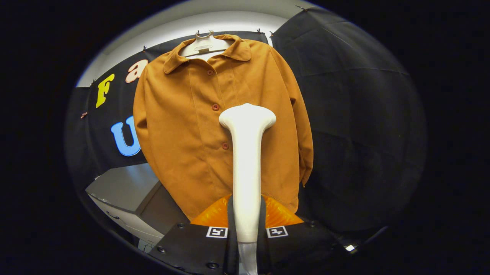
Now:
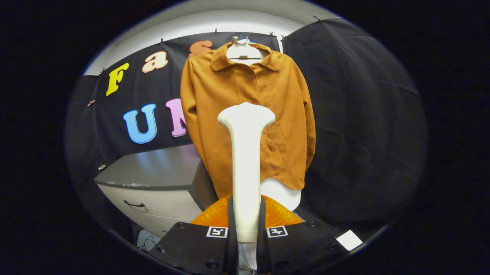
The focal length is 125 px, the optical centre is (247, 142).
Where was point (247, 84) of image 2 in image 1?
[204, 84]
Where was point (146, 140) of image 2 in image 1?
[133, 153]
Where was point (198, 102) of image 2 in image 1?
[148, 115]
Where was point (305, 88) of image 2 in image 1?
[292, 80]
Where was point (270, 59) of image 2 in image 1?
[237, 48]
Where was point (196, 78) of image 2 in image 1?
[148, 86]
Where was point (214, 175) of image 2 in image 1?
[177, 200]
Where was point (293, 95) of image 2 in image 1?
[272, 90]
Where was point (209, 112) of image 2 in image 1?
[160, 126]
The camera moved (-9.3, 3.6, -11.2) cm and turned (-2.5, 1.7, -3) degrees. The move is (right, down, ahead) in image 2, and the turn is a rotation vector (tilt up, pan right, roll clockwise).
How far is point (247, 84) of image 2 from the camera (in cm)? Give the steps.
Same point in image 1: (204, 84)
Lens distortion: too large to triangulate
Depth ≈ 33.7 cm
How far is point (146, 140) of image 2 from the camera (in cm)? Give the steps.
Same point in image 1: (133, 153)
Lens distortion: too large to triangulate
Depth ≈ 71.5 cm
